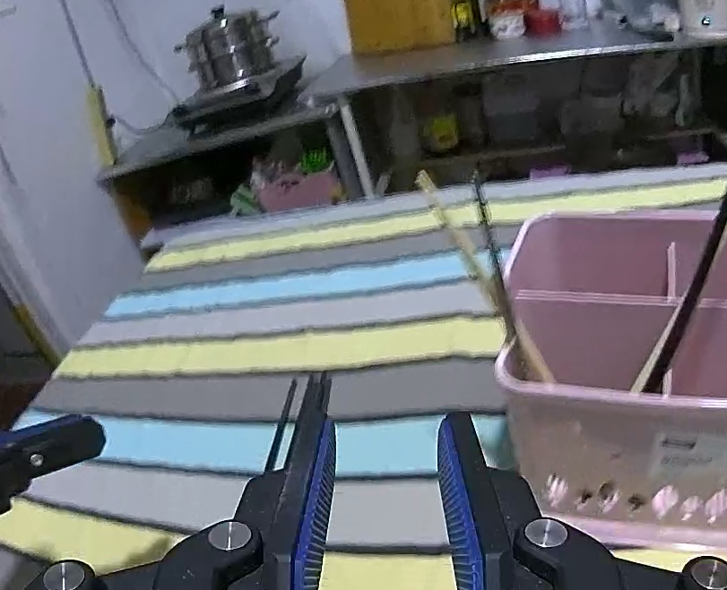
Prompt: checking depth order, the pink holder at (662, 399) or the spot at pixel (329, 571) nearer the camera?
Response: The pink holder at (662, 399), by the look of it.

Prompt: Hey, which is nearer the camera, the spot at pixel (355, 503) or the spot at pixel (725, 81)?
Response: The spot at pixel (355, 503) is closest.

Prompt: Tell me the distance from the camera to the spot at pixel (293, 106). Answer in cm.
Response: 131.2 cm.

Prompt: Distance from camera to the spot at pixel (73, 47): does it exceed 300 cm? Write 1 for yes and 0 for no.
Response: 0

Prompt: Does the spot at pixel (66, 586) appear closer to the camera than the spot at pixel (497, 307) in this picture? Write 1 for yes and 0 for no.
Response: 1

